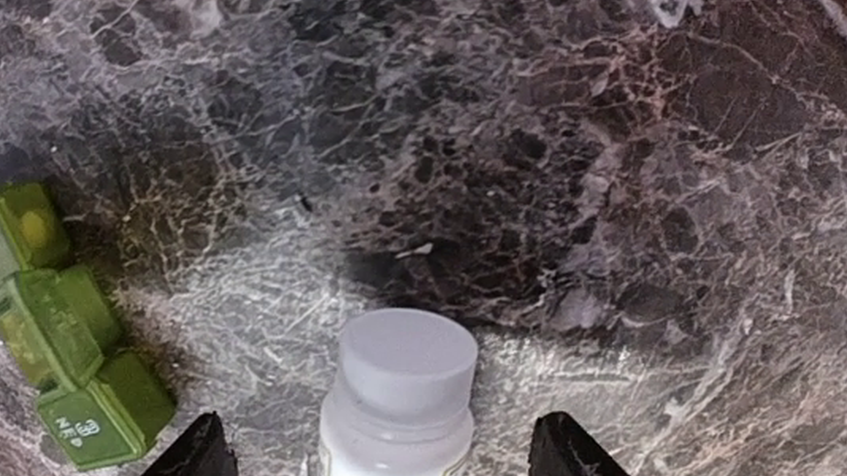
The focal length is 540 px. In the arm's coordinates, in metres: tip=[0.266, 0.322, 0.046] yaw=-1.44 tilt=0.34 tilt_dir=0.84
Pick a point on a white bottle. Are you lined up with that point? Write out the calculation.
White bottle: at (398, 421)
Where the gripper would land: (387, 432)
Error right in the picture ≈ 0.002 m
Error up in the picture ≈ 0.003 m
Picture right, in the arm's axes = (cos(yaw), sin(yaw)) = (cos(-1.44), sin(-1.44)) = (0.130, -0.991)
Picture up, in the arm's axes = (-sin(yaw), cos(yaw)) = (0.991, 0.130)
Move = error right × picture right + error up × picture up = 0.002 × (0.130, -0.991) + 0.003 × (0.991, 0.130) = (0.003, -0.002) m
Goal = tip + move = (0.266, 0.322) + (0.003, -0.002) = (0.269, 0.320) m
Distance to move = √(0.003² + (-0.002)²) = 0.004 m
Lined up (within 0.02 m)? 0.004 < 0.02, so yes
